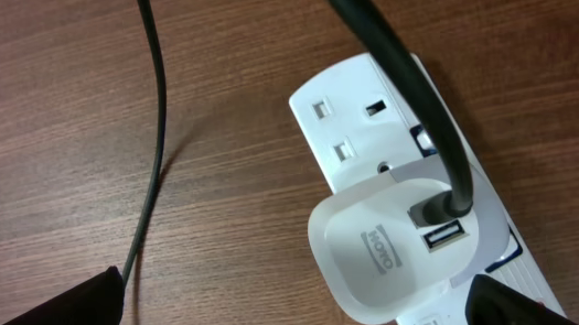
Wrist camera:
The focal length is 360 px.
Estimate the camera's range to the spot at column 174, row 230.
=> 0.207m
is the spot at column 274, row 142 more distant from the lens than the socket seen at column 349, row 106
Return a boolean. (Use "N/A" if it's out of view.)
=> true
